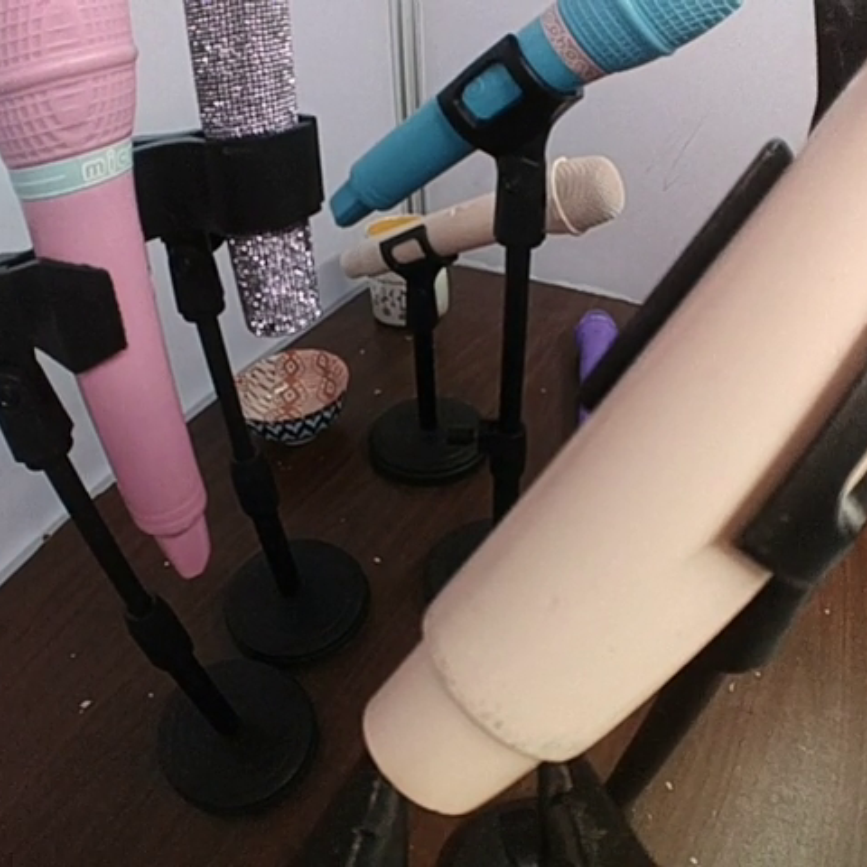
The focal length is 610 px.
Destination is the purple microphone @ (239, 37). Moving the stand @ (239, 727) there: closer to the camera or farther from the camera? closer
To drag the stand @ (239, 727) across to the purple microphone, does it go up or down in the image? up
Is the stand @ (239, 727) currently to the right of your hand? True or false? false
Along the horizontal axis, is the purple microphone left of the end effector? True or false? true
